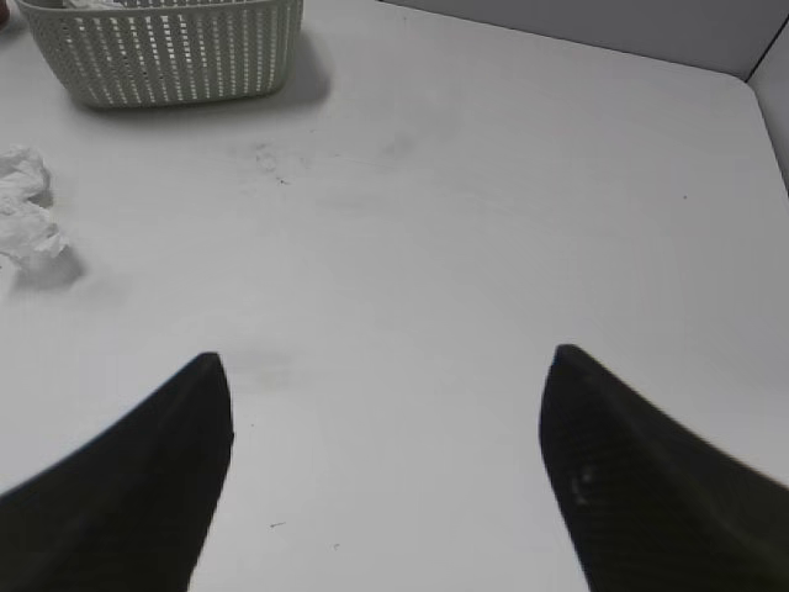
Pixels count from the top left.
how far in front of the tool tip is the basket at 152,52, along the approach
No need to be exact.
37 cm.
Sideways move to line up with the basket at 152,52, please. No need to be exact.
Left by 17 cm.
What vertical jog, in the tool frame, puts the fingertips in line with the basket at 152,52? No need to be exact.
Up by 4 cm.
